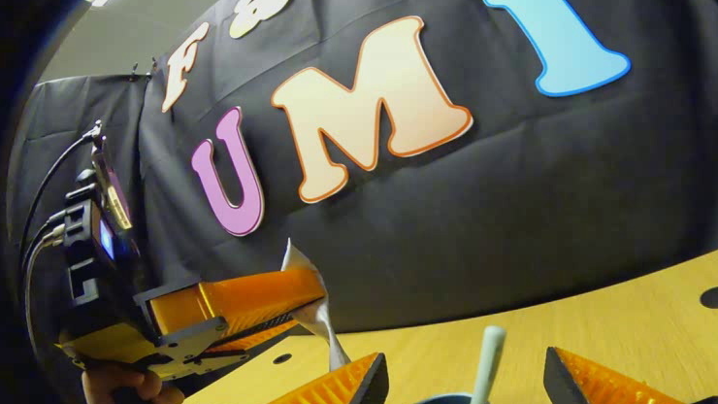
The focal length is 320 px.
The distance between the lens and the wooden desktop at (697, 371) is 10 cm.
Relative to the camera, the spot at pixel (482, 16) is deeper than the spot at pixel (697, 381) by 37 cm.
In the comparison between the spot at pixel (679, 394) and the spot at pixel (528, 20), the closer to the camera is the spot at pixel (679, 394).
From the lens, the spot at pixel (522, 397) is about 22 cm away.
